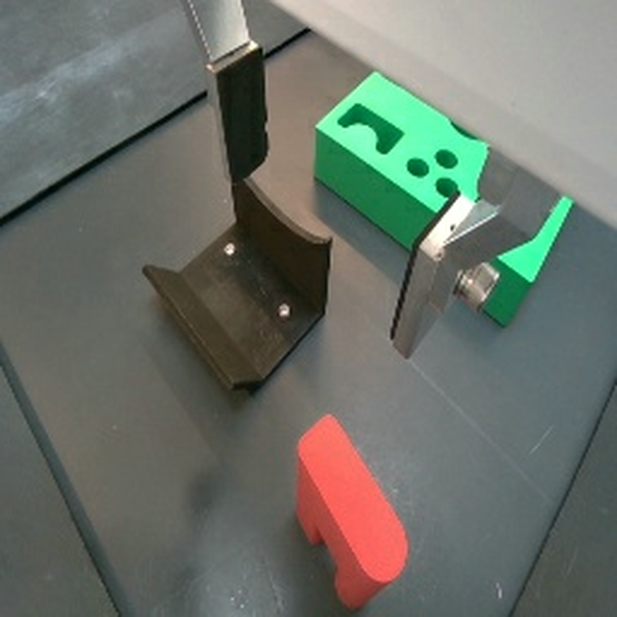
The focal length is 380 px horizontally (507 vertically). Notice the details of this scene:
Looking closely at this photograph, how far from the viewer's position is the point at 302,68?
52.2 cm

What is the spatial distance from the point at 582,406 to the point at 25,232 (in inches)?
21.07

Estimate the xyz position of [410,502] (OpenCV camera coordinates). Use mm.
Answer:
(80, 106, 273)

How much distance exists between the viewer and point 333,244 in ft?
1.252

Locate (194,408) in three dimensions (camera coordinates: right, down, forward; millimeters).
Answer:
(-87, 61, 303)

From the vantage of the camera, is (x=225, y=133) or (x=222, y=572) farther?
(x=222, y=572)

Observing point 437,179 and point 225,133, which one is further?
point 437,179

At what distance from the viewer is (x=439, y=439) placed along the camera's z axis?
29.4 cm

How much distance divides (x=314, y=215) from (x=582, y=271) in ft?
0.889

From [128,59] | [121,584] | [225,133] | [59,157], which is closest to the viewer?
[225,133]

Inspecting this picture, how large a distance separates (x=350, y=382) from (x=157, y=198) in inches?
10.12

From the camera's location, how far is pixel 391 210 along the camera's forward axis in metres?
0.369

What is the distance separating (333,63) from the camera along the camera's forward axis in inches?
20.86

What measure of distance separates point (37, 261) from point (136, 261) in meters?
0.098

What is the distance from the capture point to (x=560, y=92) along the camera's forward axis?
6.0 cm

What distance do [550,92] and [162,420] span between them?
0.297 m

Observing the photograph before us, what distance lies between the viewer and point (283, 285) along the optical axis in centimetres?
34.9

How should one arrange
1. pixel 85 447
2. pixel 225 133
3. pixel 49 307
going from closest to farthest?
pixel 225 133
pixel 85 447
pixel 49 307

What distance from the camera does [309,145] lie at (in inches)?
17.67

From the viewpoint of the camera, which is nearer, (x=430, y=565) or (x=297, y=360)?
(x=430, y=565)

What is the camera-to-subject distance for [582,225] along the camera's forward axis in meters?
0.398

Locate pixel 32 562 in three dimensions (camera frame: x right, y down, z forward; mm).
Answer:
(-163, 116, 226)

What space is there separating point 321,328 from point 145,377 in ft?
0.504
